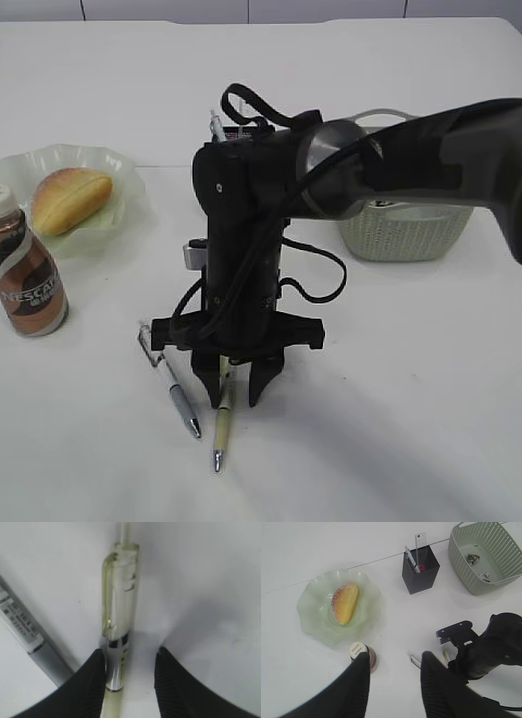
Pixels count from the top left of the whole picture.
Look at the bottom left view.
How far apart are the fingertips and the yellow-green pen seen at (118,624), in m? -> About 0.03 m.
